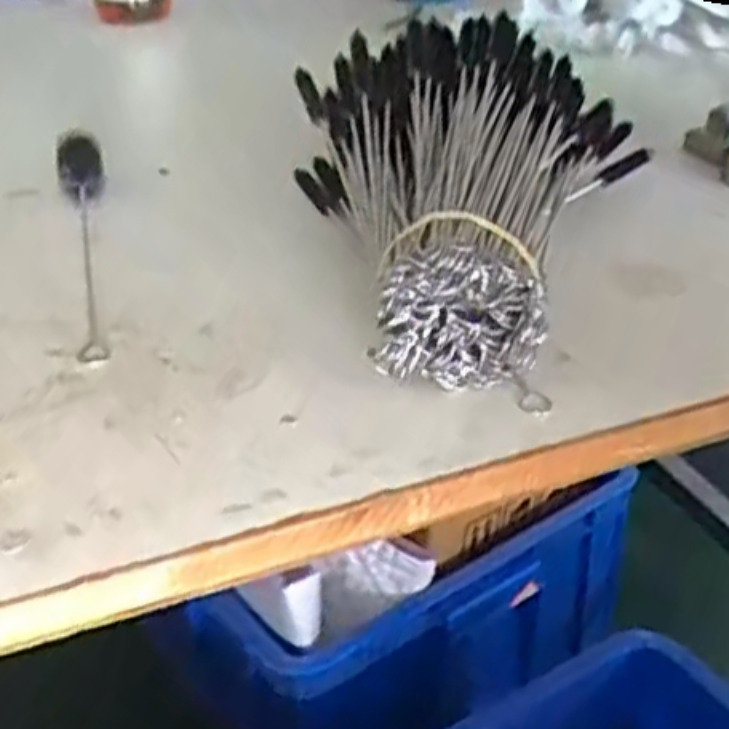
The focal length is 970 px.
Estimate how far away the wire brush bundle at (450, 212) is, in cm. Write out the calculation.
Edge pixels: (471, 17), (471, 389)
Actual size parallel to the image plane ≈ 13.6 cm
Size in pixels = 389 - 17 = 372 px
Distance = focal length · actual size / size in pixels = 970 · 13.6 / 372 = 35.5 cm
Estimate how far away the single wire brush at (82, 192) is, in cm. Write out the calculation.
Edge pixels: (77, 131), (98, 361)
Actual size parallel to the image plane ≈ 9.1 cm
Size in pixels = √((98 - 77)² + (361 - 131)²) = 231 px
Distance = focal length · actual size / size in pixels = 970 · 9.1 / 231 = 38.2 cm
